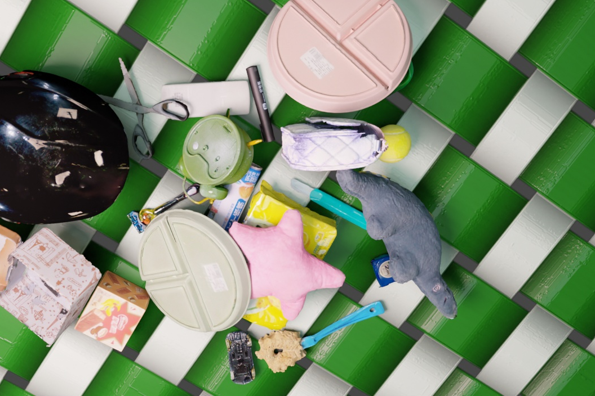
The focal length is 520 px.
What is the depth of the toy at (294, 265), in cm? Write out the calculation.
Edges: (234, 223), (298, 315)
True span across the line of sight ≈ 18.5 cm
Apparent span = √((298 - 234)² + (315 - 223)²) = 112 px
Depth = focal length · true span / apparent span = 520 · 18.5 / 112 = 85.9 cm
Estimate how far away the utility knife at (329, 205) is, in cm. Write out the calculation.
Edges: (291, 182), (366, 222)
True span across the line of sight ≈ 15.3 cm
Apparent span = √((366 - 291)² + (222 - 182)²) = 85 px
Depth = focal length · true span / apparent span = 520 · 15.3 / 85 = 93.6 cm
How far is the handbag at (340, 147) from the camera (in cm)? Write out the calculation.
Edges: (281, 145), (387, 145)
True span across the line of sight ≈ 16.6 cm
Apparent span = 387 - 281 = 106 px
Depth = focal length · true span / apparent span = 520 · 16.6 / 106 = 81.4 cm
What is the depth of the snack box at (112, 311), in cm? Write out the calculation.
Edges: (129, 281), (97, 340)
True span across the line of sight ≈ 12.2 cm
Apparent span = √((129 - 97)² + (340 - 281)²) = 67 px
Depth = focal length · true span / apparent span = 520 · 12.2 / 67 = 94.7 cm
